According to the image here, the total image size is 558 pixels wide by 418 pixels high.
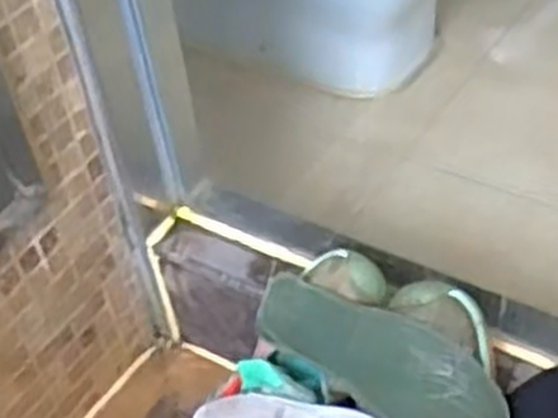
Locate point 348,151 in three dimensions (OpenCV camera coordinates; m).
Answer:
(0.096, -0.079, 1.309)

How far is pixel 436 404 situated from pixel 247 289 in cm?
26.1

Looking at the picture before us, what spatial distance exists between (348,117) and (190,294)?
0.466 metres

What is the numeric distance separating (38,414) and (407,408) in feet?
1.329

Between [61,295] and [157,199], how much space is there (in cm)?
14.1

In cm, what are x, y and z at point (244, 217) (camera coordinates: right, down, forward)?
(-3.7, 1.0, 101.4)

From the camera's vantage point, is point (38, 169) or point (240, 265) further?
point (240, 265)

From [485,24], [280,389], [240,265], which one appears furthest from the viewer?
[485,24]

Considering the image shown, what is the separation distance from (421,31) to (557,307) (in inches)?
20.60

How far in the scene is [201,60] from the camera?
1407 millimetres

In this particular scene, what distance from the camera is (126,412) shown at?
1019mm

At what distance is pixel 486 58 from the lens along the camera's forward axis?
141.4 cm

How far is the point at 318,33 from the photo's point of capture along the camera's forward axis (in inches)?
52.90

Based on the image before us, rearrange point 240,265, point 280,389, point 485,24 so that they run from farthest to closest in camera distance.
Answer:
point 485,24
point 240,265
point 280,389

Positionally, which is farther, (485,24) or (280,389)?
(485,24)

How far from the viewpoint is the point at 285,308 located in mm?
843

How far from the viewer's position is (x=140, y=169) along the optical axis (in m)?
0.951

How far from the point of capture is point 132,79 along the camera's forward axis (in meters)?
0.897

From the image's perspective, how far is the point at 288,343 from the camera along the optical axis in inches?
32.94

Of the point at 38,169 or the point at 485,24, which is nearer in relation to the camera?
the point at 38,169

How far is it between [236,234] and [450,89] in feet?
1.730

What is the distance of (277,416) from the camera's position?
2.605 ft

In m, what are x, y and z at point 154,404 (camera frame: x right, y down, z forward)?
(-0.138, 0.216, 1.028)
